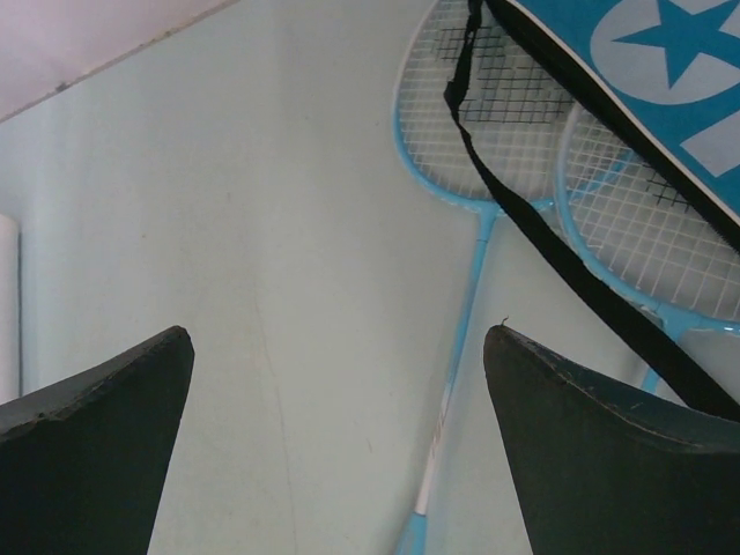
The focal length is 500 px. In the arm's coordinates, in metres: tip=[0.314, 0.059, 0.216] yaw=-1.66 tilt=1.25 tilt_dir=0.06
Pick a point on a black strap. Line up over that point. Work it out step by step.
Black strap: at (685, 376)
Spot straight below the gripper: (474, 397)
Offset right in the image ≈ 0.117 m
Offset up in the image ≈ 0.003 m
Image right, in the arm's axes = (cos(yaw), sin(yaw)) = (cos(-1.66), sin(-1.66)) = (-0.089, -0.996)
Image up, in the arm's axes = (-sin(yaw), cos(yaw)) = (0.996, -0.089)
Move = offset right × image right + offset up × image up = 0.117 × (-0.089, -0.996) + 0.003 × (0.996, -0.089) = (-0.007, -0.117) m
Goal = tip + move = (0.314, 0.059) + (-0.007, -0.117) = (0.307, -0.058) m
Distance to move = √((-0.007)² + (-0.117)²) = 0.117 m
Lined up already (within 0.02 m)? 0.117 ≥ 0.02, so no
